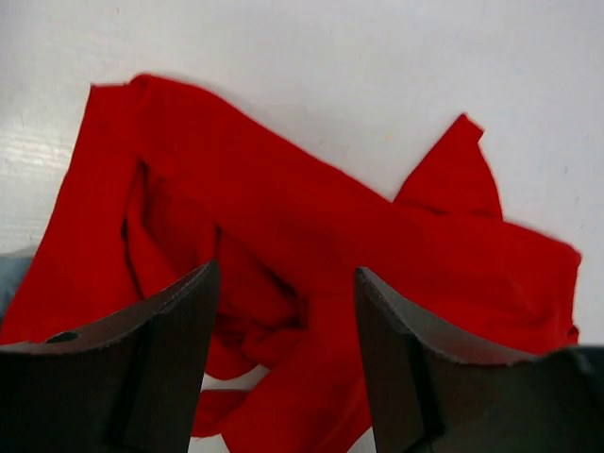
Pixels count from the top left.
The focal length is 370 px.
which one is more distant pixel x=567, y=55 or pixel x=205, y=425
Pixel x=567, y=55.
Who's closer to the camera, pixel x=210, y=145 or pixel x=484, y=128?
Pixel x=210, y=145.
Say how far pixel x=484, y=128 is from pixel x=320, y=320. (Unit: inches)
9 inches.
